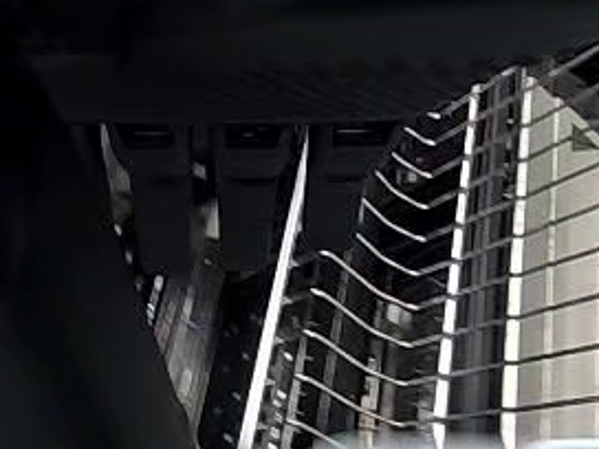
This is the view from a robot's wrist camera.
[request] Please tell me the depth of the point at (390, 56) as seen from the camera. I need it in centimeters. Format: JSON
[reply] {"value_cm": 6.5}
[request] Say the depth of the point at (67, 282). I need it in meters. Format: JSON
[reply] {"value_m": 0.055}
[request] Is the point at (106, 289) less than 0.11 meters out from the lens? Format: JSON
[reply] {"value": true}
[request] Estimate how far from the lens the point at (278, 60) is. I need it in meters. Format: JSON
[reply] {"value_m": 0.066}
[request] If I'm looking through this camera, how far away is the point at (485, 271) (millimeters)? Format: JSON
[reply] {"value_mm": 402}
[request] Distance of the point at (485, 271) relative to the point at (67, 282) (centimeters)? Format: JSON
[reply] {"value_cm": 37.0}
